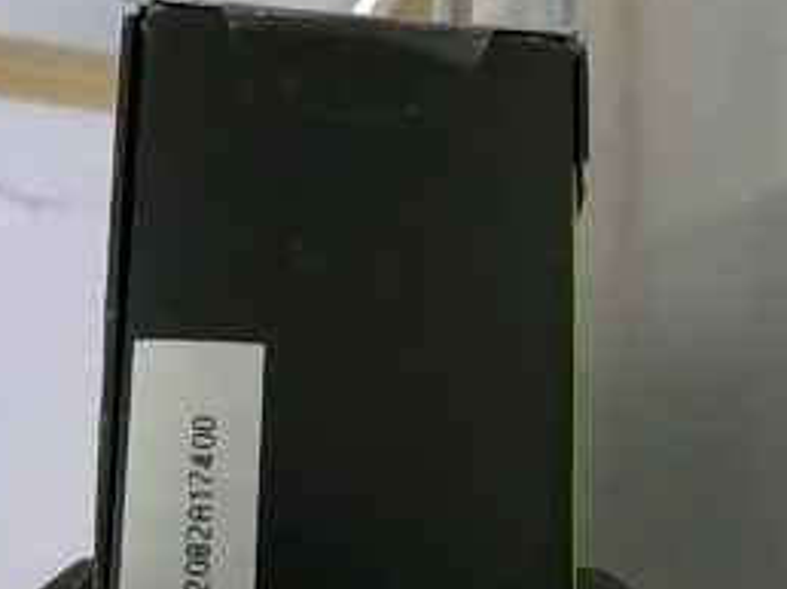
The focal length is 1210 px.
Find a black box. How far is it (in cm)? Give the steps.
Position in the image: (340, 419)
Edge pixels: (100, 437), (570, 439)
Size in the image = √((570 − 100)² + (439 − 437)²) = 470 px
Physical size ≈ 5.0 cm
Distance = focal length × physical size ÷ size in the image = 1210 × 5.0 ÷ 470 = 12.9 cm
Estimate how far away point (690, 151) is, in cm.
22.6
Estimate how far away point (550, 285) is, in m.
0.130
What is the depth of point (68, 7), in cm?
52.6
